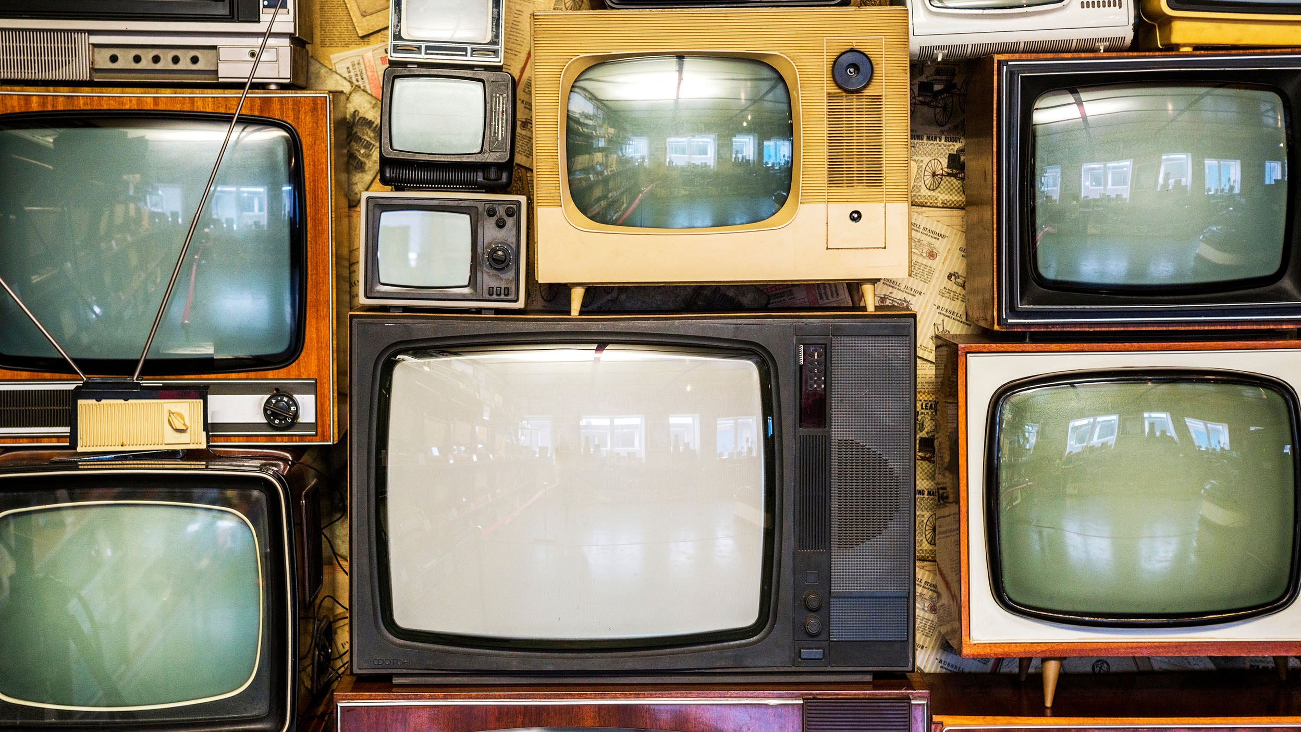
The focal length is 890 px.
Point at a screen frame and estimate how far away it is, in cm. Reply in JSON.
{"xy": [608, 642], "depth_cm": 118.6}
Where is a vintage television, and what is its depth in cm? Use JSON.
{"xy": [630, 495], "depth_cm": 115.3}
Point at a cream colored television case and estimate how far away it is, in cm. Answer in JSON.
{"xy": [821, 150], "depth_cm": 117.5}
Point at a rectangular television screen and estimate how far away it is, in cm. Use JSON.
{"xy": [576, 495], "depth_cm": 115.4}
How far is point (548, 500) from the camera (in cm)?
115.4
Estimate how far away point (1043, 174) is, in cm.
120.4
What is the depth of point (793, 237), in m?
1.175
